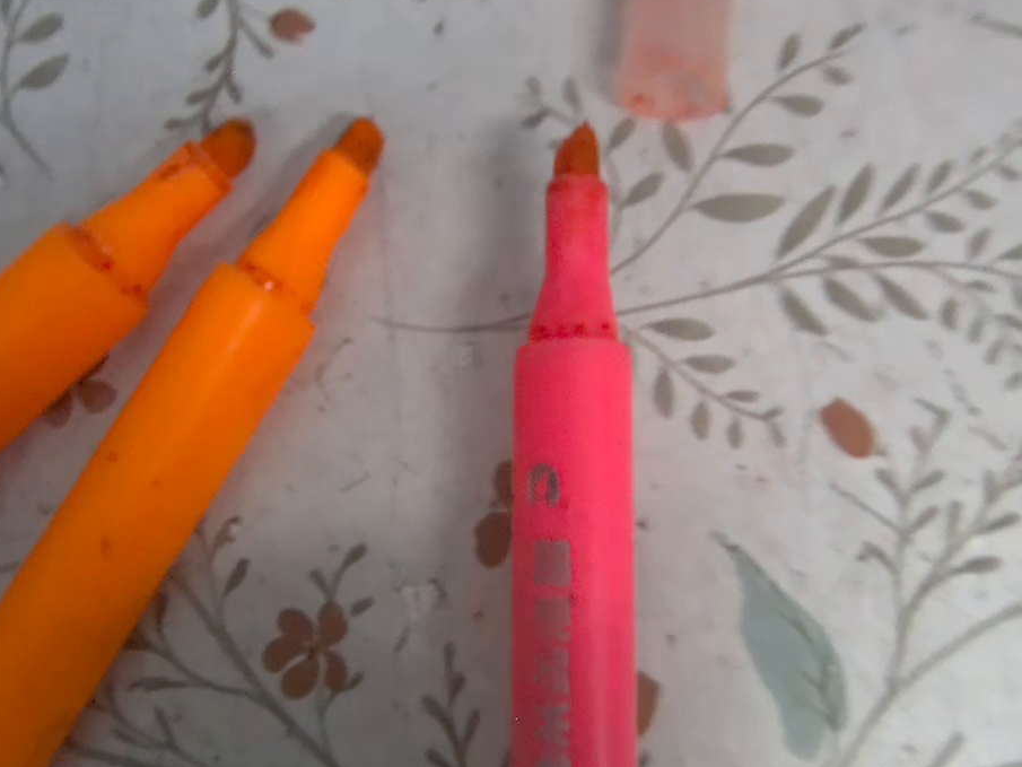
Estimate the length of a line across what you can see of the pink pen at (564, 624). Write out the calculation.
True span ~ 1.4 cm
Edges: (514, 624), (634, 624)
Span in pixels = 634 - 514 = 120 px
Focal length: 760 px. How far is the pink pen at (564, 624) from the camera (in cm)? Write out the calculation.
Depth = focal length * true span / span in pixels = 760 * 1.4 / 120 = 8.9 cm
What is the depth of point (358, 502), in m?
0.109
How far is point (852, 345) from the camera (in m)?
0.113
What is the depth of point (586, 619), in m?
0.088
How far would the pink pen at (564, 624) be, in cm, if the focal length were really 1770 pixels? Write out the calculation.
Depth = focal length * true span / span in pixels = 1770 * 1.4 / 120 = 20.6 cm
